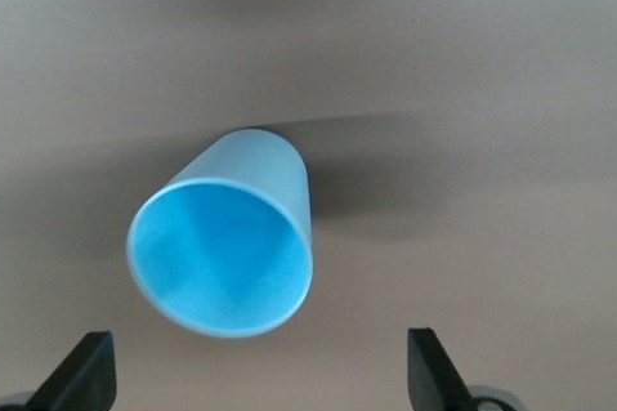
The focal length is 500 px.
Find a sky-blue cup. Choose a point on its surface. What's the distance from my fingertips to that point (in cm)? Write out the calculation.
Where the fingertips would meet: at (262, 335), depth ~ 16.4 cm
Sky-blue cup: at (219, 245), depth ~ 25.2 cm
Forward = object depth - fingertip depth = 25.2 - 16.4 = 8.8 cm
Right of the fingertips ~ -2.8 cm
Down from the fingertips ~ -1.3 cm
Distance = sqrt(forward**2 + right**2 + down**2) = sqrt(8.8**2 + (-2.8)**2 + (-1.3)**2) = 9.3 cm
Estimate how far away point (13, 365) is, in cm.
35.9
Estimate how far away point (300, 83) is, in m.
0.252
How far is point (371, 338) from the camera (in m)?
0.312
